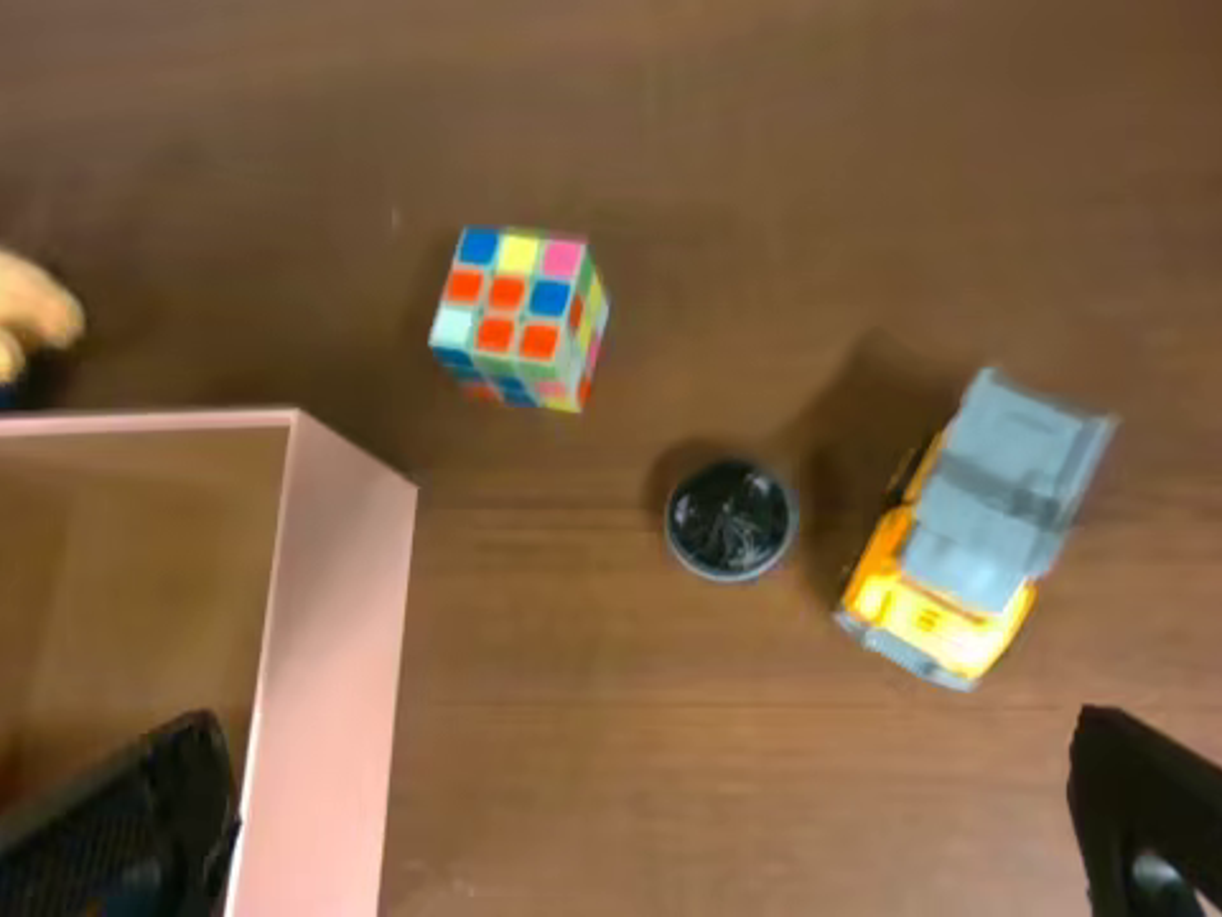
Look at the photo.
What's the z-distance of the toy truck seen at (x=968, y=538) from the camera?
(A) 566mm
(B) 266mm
(B)

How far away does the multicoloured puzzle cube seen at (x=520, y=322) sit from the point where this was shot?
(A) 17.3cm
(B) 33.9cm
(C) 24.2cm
(B)

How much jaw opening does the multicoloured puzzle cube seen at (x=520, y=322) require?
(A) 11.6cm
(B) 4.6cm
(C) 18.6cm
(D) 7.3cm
(D)

